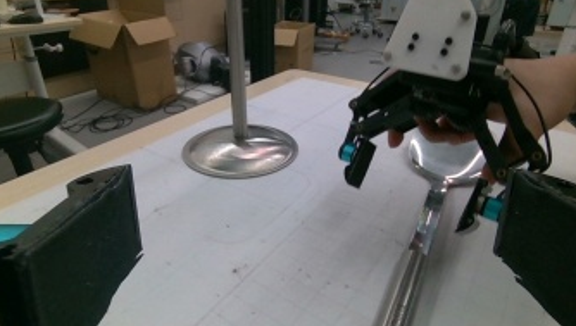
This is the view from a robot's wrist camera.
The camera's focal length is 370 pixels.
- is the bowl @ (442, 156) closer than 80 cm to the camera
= yes
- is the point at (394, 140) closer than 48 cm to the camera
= yes
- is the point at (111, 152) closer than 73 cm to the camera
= yes
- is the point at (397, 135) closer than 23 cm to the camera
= no
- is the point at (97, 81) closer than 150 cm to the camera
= no
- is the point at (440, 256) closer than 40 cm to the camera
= yes
